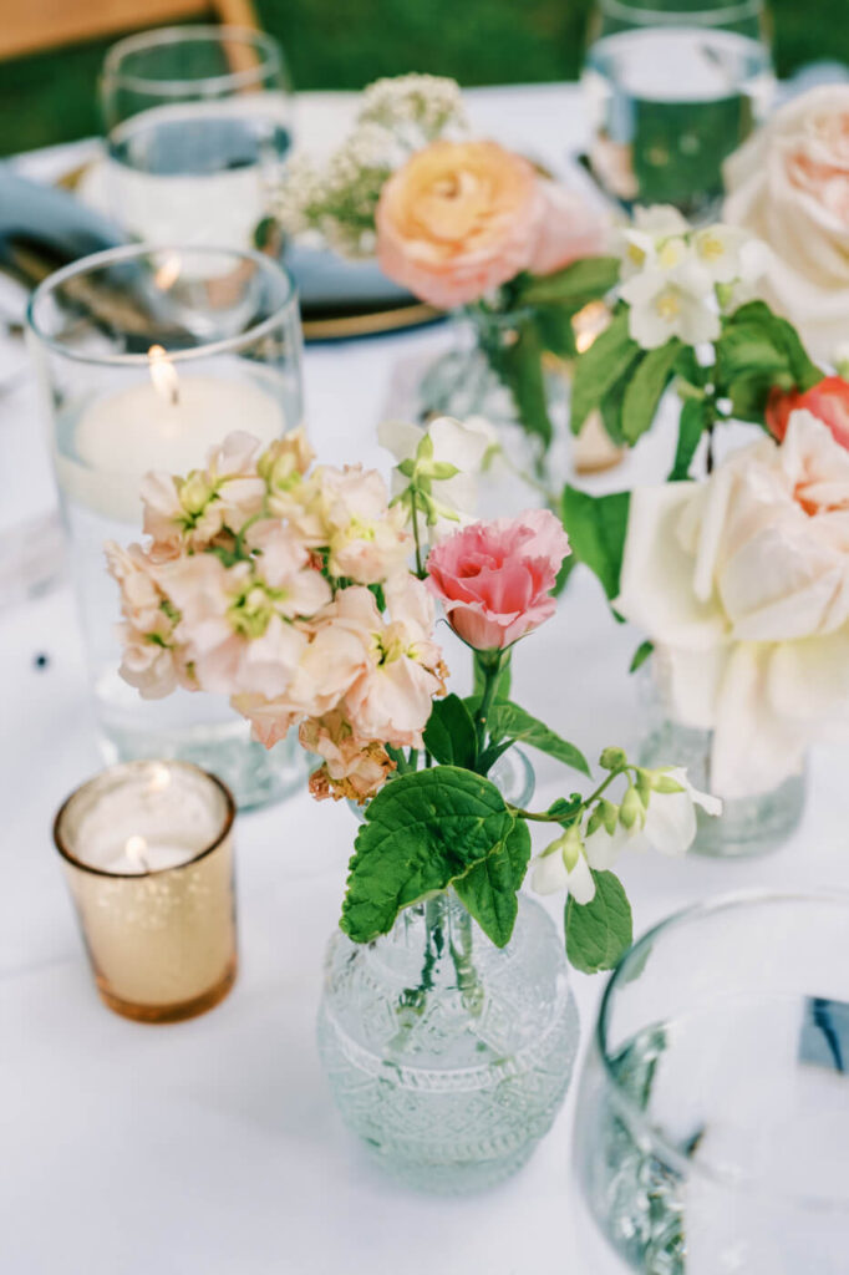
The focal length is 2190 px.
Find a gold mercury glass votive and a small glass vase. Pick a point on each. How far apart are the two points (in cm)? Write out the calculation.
Gold mercury glass votive: at (153, 887), depth ≈ 66.1 cm
Small glass vase: at (448, 1036), depth ≈ 61.2 cm
Difference across the image ≈ 9.6 cm
Depth difference = 66.1 - 61.2 = 4.9 cm
Distance = sqrt(difference across the image^2 + depth difference^2) = sqrt(9.6^2 + 4.9^2) = 10.8 cm
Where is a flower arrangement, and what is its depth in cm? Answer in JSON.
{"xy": [379, 672], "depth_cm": 51.3}
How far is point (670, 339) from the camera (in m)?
0.687
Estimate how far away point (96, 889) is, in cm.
66.4
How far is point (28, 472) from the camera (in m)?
0.940
